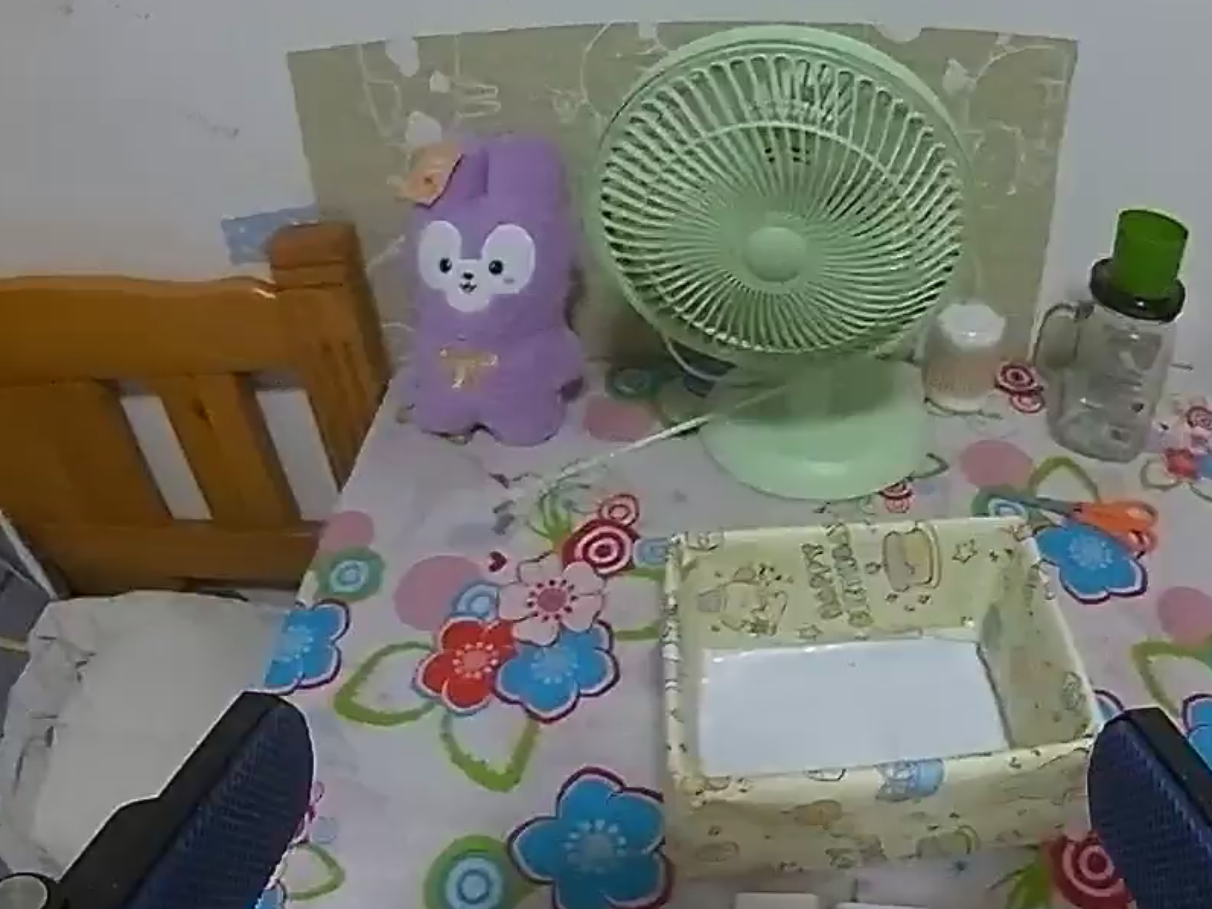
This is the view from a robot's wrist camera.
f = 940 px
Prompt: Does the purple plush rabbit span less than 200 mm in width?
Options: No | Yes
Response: Yes

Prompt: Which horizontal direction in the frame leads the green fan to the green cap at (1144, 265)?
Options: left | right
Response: right

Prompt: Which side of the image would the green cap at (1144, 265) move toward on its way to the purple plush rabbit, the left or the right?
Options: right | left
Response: left

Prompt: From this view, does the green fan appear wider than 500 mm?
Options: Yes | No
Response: No

